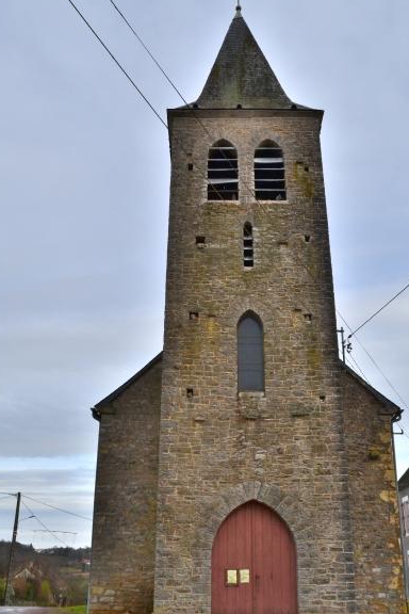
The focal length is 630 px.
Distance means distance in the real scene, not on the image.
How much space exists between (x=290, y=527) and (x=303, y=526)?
262mm

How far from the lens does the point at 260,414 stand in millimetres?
13796

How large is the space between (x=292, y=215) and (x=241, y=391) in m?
4.82

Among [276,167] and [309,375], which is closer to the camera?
[309,375]

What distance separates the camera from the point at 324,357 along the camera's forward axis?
47.1 ft

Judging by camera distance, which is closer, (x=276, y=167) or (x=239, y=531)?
(x=239, y=531)

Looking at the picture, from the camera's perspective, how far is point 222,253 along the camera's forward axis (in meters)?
15.6

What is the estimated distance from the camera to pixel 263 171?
1676 cm

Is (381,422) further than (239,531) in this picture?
Yes

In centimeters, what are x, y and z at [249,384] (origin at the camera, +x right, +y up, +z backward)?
(103, -175, -1428)

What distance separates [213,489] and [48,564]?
162 ft

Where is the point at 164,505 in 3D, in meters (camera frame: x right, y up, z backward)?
(-0.82, -4.11, -13.07)

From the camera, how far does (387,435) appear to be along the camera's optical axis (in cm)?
1552

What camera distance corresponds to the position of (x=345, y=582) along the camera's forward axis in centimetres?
1243

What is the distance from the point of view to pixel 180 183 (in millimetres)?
16484

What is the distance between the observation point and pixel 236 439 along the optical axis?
13594 mm

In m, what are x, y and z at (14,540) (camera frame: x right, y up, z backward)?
(-10.60, -13.04, -35.47)

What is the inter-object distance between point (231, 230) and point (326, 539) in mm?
7522

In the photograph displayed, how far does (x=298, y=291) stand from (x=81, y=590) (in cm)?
3990

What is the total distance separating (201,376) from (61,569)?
1953 inches

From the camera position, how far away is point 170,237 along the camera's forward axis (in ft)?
51.9
